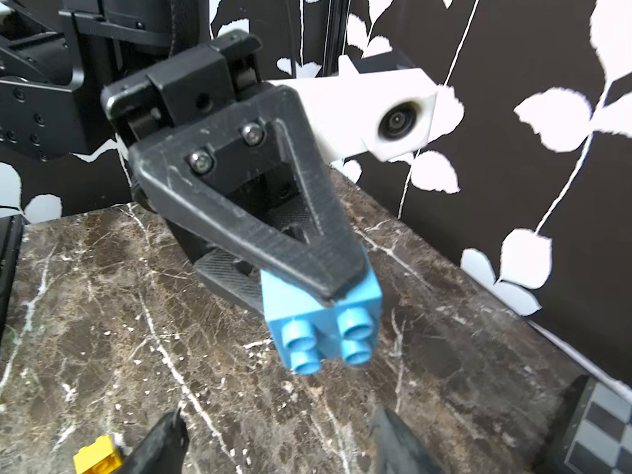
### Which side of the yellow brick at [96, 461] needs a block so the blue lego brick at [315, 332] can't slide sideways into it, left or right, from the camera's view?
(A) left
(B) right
(B)

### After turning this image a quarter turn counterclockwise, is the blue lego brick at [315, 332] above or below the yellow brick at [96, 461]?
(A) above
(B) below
(A)

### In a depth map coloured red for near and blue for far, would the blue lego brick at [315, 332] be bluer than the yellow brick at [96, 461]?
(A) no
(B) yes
(A)

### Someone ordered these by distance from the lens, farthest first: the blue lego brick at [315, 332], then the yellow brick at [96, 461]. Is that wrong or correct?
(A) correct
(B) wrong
(B)

